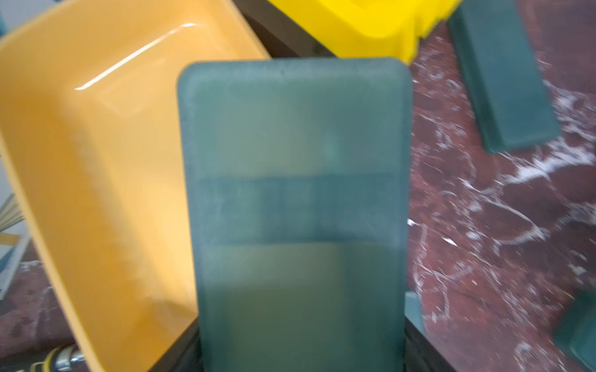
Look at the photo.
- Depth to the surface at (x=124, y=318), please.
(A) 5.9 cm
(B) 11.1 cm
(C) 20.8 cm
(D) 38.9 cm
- (C) 20.8 cm
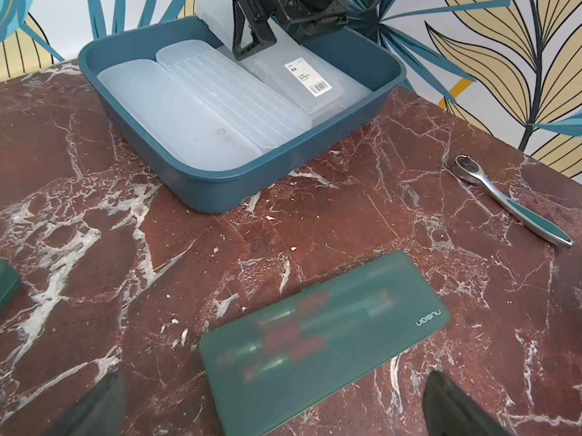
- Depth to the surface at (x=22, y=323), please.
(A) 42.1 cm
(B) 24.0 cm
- (B) 24.0 cm
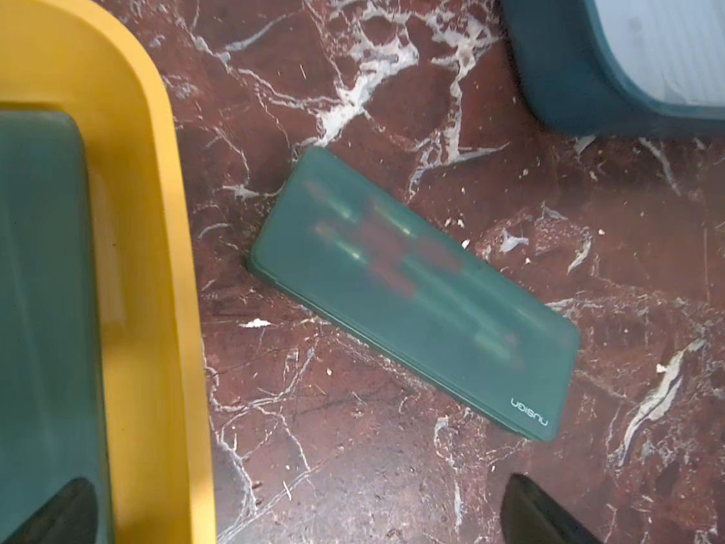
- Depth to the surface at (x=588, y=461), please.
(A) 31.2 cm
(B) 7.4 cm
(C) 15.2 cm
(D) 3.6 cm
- (A) 31.2 cm
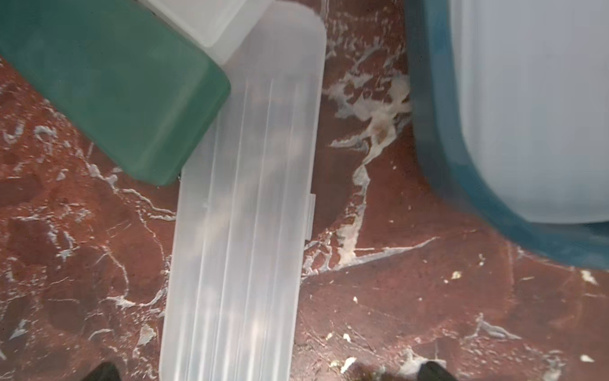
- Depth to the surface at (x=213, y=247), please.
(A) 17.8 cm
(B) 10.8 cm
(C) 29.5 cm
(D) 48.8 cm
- (A) 17.8 cm
